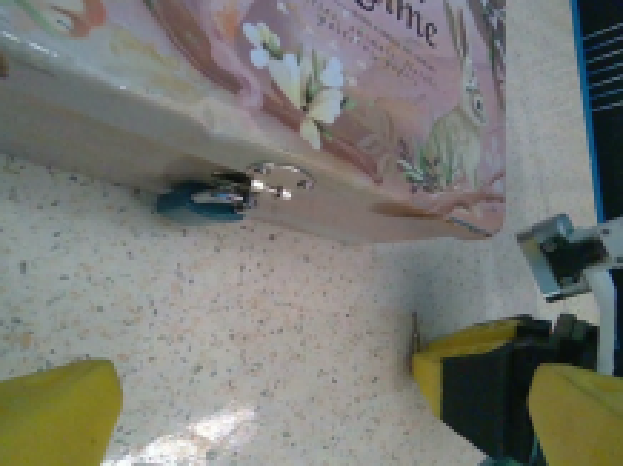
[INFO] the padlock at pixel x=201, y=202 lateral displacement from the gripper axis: 4 centimeters left
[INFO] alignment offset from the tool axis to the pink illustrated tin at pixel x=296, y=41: 1 centimeter left, 7 centimeters up
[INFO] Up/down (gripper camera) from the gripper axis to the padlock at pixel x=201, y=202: Up
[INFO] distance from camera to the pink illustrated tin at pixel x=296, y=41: 12 centimeters
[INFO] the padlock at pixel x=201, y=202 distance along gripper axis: 6 centimeters
